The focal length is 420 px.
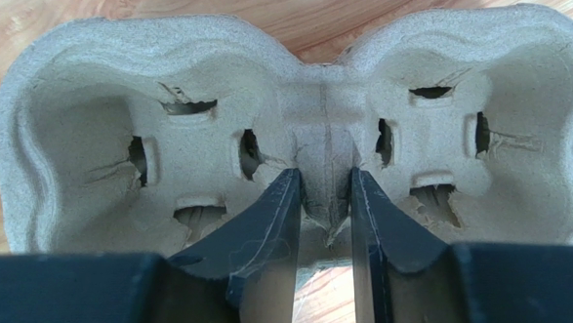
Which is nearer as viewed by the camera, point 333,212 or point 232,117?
point 333,212

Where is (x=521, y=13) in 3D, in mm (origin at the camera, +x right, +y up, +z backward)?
(75, 47, -124)

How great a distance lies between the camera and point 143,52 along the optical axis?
0.435 feet

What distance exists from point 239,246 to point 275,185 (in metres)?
0.04

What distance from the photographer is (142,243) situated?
18.0 centimetres

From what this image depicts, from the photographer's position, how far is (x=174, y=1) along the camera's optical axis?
0.681ft

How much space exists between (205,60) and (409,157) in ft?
0.31

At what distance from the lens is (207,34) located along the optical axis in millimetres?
129

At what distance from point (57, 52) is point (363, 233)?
4.17 inches

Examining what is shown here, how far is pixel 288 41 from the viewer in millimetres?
213

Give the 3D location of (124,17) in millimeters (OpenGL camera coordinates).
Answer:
(-80, 72, -211)

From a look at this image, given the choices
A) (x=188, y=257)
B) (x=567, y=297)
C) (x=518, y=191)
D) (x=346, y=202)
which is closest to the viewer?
(x=567, y=297)

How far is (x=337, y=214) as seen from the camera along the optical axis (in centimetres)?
13.8

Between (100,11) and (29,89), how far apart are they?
0.09 m

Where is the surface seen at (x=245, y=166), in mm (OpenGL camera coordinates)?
(-17, -2, -184)

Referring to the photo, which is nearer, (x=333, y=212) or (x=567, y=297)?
(x=567, y=297)

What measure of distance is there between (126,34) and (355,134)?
0.08 m

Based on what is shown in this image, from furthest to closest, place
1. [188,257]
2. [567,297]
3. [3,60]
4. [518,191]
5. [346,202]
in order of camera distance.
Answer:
[3,60] → [518,191] → [346,202] → [188,257] → [567,297]

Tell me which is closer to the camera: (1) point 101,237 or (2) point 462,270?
(2) point 462,270

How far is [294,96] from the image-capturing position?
0.13m

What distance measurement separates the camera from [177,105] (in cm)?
17.8

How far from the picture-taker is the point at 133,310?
0.03 m
